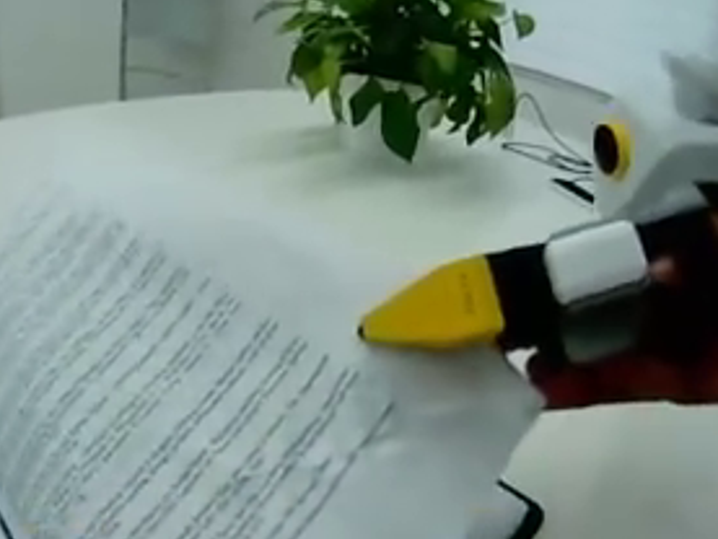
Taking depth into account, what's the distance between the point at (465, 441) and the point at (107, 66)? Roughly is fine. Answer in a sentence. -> Measured in 3D, the distance from the point at (465, 441) to the point at (107, 66) is 3.09 meters.
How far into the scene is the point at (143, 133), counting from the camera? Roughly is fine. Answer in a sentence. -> Relative to the camera, the point at (143, 133) sits at a depth of 0.82 meters.
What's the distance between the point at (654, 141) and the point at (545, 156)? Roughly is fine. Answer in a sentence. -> The distance from the point at (654, 141) to the point at (545, 156) is 1.10 meters.
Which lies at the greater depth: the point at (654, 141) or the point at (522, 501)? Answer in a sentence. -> Of the pair the point at (654, 141) and the point at (522, 501), the one farther out is the point at (522, 501).
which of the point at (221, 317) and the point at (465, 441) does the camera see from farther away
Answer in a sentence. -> Out of the point at (221, 317) and the point at (465, 441), the one further from the camera is the point at (221, 317).
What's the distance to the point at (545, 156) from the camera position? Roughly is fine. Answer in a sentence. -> From the look of it, the point at (545, 156) is 1.22 meters from the camera.
